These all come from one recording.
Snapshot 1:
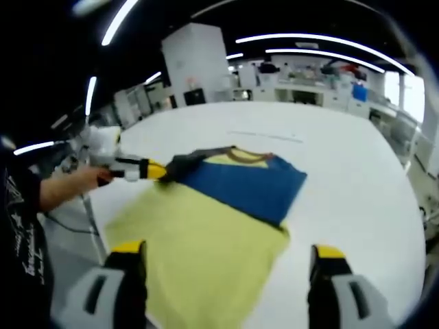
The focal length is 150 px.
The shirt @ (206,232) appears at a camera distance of 9 inches.
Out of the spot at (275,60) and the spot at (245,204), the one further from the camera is the spot at (275,60).
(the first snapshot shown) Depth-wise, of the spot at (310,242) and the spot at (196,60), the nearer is the spot at (310,242).
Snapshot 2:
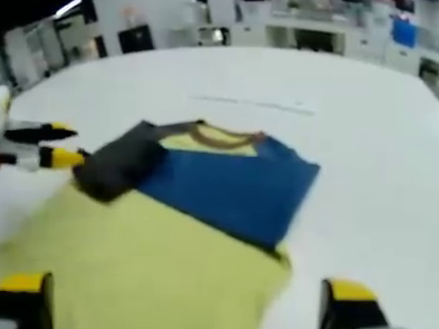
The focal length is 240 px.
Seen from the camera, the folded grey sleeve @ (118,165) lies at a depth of 13 inches.
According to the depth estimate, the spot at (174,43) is 103 inches from the camera.
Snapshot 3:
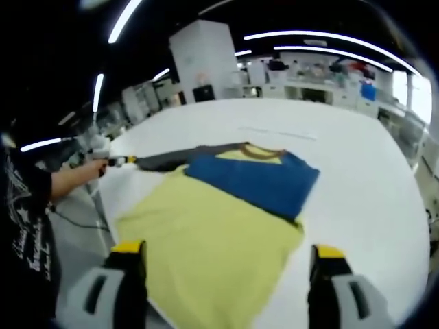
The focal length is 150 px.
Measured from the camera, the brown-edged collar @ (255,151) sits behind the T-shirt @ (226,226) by 6 inches.
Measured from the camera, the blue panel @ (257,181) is 12 inches away.
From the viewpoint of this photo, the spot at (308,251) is 7 inches away.
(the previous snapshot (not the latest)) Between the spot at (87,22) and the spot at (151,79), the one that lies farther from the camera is the spot at (87,22).
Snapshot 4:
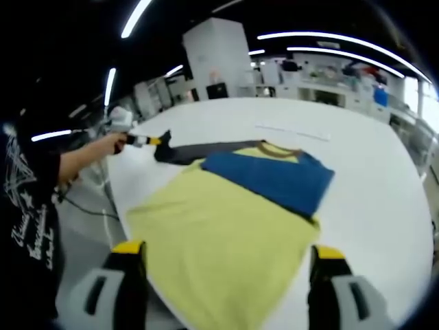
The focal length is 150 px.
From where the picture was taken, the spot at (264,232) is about 8 inches away.
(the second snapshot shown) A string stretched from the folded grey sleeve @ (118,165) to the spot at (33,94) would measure 53 inches.
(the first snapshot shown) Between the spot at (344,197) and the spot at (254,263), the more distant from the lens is the spot at (344,197).
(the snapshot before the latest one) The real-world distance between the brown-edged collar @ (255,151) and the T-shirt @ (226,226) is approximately 9 inches.
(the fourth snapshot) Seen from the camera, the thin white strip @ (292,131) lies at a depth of 18 inches.
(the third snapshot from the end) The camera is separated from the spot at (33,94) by 43 inches.
